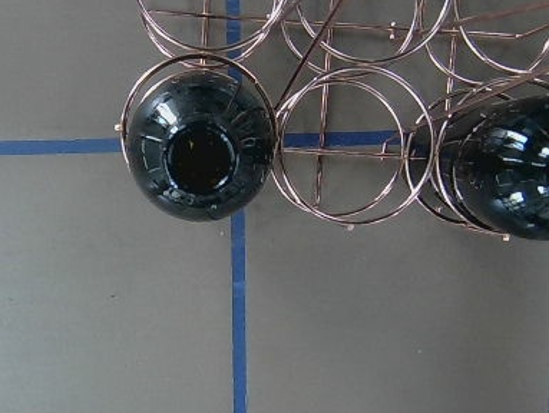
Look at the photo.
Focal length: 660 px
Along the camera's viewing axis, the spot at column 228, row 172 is 0.23 metres out.
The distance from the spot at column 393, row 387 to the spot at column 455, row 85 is 0.23 metres.
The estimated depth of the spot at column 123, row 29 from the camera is 0.47 metres.
